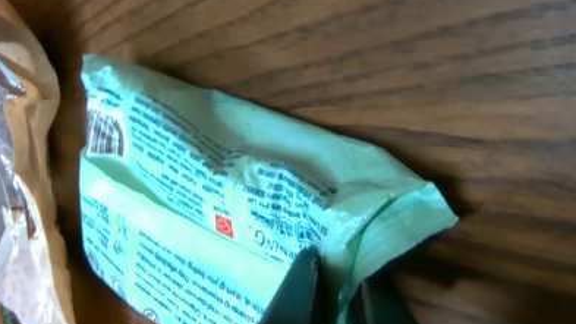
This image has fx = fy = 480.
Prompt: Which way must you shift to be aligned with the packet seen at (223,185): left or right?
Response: left

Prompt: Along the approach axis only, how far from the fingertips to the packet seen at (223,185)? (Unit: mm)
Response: 23 millimetres

